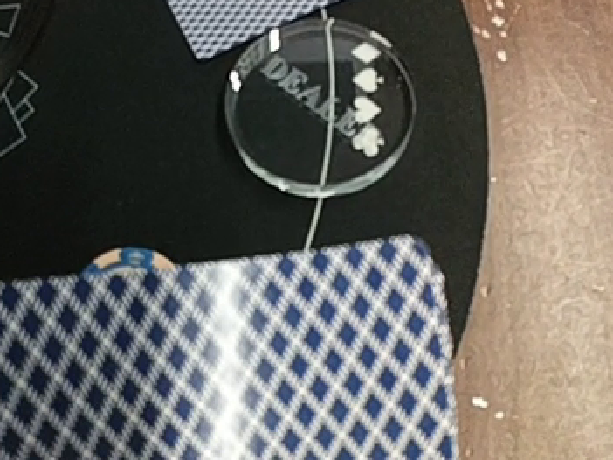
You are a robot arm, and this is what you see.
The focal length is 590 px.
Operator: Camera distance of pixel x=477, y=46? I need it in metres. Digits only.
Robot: 0.193
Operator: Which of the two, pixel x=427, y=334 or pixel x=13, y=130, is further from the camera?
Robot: pixel x=13, y=130
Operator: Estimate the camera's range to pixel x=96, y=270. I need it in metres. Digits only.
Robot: 0.167
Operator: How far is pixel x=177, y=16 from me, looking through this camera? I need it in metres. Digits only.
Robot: 0.203
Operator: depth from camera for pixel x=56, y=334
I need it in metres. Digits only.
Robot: 0.054
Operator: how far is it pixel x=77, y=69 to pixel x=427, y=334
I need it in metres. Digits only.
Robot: 0.181
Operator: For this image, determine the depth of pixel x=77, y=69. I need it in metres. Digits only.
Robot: 0.200
